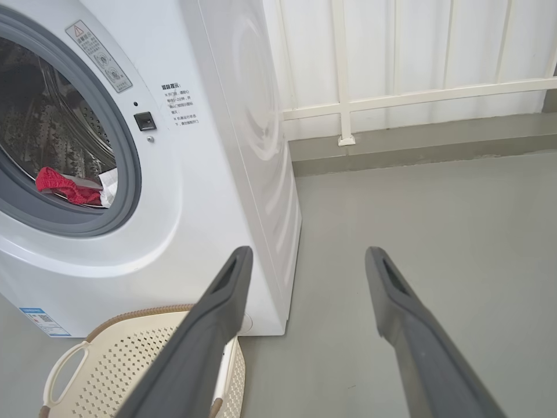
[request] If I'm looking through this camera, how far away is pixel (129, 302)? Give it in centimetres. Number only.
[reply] 56.2
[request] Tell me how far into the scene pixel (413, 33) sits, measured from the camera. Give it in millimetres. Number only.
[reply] 962
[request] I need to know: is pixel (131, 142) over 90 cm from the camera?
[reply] No
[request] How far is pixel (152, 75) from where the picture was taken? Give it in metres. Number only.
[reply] 0.312
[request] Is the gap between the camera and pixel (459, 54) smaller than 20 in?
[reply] No
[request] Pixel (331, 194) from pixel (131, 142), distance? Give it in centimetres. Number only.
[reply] 72.0
